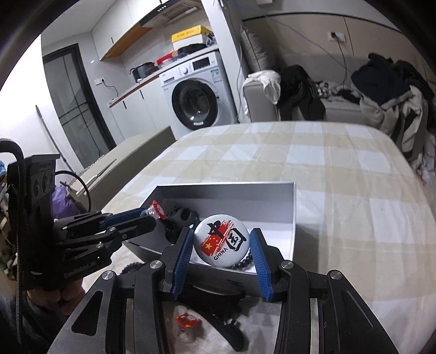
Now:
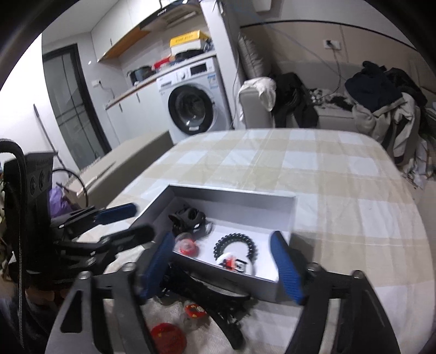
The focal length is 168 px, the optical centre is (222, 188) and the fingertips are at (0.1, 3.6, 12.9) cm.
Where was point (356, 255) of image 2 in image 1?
[365, 262]
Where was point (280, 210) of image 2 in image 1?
[281, 203]
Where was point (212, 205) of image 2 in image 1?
[206, 203]
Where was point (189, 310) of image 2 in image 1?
[180, 322]
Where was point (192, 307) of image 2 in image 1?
[183, 317]
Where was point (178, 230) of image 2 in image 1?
[171, 233]
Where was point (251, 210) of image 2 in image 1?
[247, 206]
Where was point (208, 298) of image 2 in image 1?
[198, 300]
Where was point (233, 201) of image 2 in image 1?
[228, 197]
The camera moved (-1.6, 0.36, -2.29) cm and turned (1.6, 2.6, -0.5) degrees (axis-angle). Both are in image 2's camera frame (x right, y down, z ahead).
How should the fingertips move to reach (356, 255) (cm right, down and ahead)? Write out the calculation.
Same point in image 1: (365, 262)
Lens distortion: too large to triangulate
Estimated depth ≈ 14.4 cm
Right of the camera ≈ 16.2 cm
Down from the camera ≈ 8.1 cm
Offset = (right, down, depth) - fingertips = (16.2, 8.1, 14.4) - (0.1, 3.6, 12.9) = (16.1, 4.5, 1.5) cm
Between the fingers? no
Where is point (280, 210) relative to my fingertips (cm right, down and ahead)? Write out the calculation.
Same point in image 1: (281, 203)
Lens distortion: small
Without the rotation = (281, 203) rotated by (-1.6, -2.6, 0.5) degrees = (273, 208)
Parallax in x = 273 - 280 = -7 px, too small to triangulate
Estimated depth ≈ 18.7 cm
Right of the camera ≈ 6.8 cm
Down from the camera ≈ 2.5 cm
Offset = (right, down, depth) - fingertips = (6.8, 2.5, 18.7) - (0.1, 3.6, 12.9) = (6.7, -1.1, 5.8) cm
Between the fingers? no
